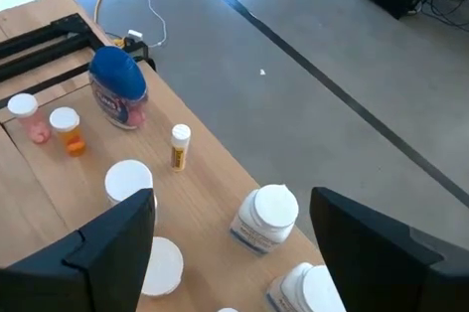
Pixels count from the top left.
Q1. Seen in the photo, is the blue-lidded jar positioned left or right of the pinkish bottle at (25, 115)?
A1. Right.

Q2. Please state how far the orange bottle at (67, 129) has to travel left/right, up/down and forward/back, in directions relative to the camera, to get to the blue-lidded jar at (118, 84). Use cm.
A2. Right by 5.1 centimetres, up by 4.5 centimetres, forward by 0.4 centimetres.

